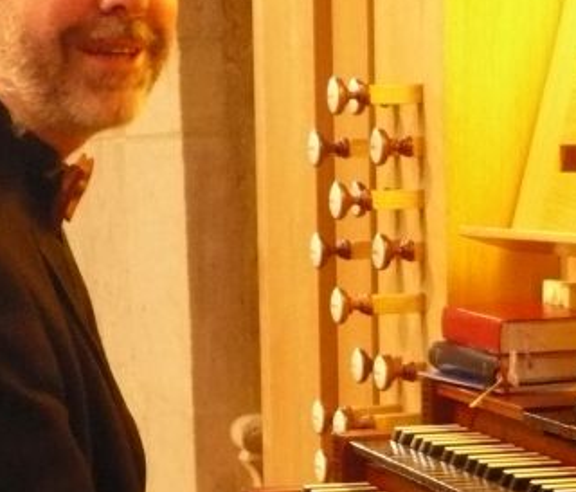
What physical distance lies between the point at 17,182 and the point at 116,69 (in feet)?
0.50

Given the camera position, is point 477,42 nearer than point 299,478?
Yes

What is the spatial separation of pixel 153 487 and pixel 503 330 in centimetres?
256

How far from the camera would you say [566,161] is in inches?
118

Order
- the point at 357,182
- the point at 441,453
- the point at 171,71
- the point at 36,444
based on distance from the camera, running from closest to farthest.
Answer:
the point at 36,444, the point at 441,453, the point at 357,182, the point at 171,71

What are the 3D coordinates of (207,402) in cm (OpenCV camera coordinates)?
(-19, 37, 472)

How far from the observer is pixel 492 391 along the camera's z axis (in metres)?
2.72

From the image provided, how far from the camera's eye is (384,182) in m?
3.29

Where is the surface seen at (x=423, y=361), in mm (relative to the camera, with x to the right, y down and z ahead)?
(215, 182, 3159)

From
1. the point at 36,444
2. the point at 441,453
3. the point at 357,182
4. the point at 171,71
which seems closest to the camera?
the point at 36,444

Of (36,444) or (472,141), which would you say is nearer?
(36,444)

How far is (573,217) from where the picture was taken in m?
2.86

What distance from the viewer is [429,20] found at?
10.2ft

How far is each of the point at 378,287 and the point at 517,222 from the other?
360 millimetres

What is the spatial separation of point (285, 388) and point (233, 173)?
1.03 m

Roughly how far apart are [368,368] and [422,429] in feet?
1.31

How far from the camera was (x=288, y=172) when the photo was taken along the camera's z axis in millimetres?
3689

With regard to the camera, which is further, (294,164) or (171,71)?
(171,71)

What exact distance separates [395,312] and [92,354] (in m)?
1.37

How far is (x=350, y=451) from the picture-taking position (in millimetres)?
2945

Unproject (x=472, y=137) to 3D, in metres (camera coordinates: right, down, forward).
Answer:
(0.28, -0.16, 3.05)

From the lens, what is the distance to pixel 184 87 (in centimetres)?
467

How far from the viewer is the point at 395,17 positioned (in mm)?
3251
